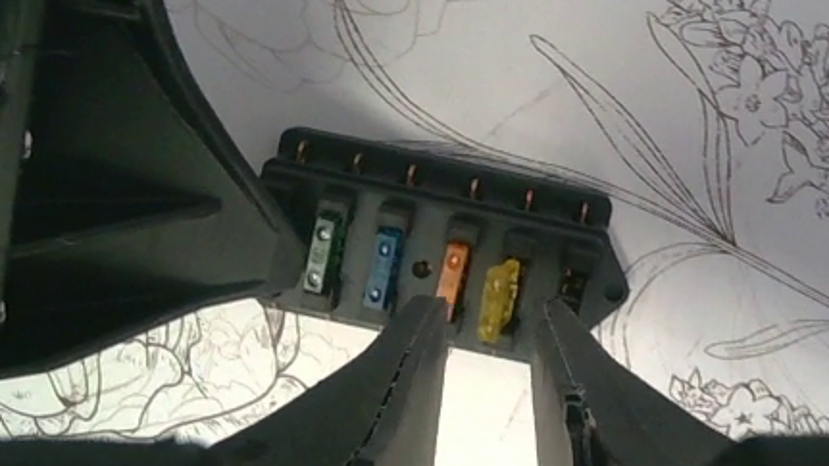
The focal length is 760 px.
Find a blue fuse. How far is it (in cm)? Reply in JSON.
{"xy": [379, 291], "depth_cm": 20.0}
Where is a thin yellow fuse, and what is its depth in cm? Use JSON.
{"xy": [502, 278], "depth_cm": 19.5}
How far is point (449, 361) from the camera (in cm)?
22.7
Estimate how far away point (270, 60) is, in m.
0.212
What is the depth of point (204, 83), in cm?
21.4
